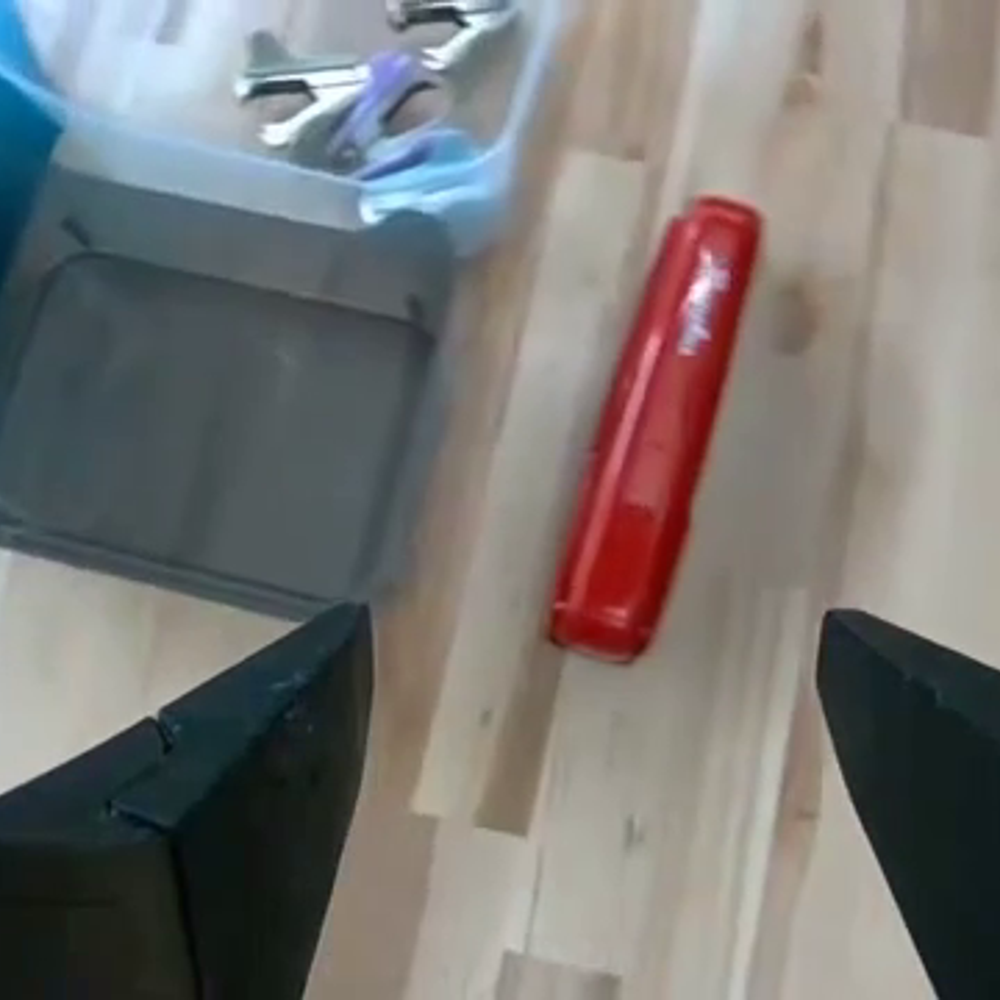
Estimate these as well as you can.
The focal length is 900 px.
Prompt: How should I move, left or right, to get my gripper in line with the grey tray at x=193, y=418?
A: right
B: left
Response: B

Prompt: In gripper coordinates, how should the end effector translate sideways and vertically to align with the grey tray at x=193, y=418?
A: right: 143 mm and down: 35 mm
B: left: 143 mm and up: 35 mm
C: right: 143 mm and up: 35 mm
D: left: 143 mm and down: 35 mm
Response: D

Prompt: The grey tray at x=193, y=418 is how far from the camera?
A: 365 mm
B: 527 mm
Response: A

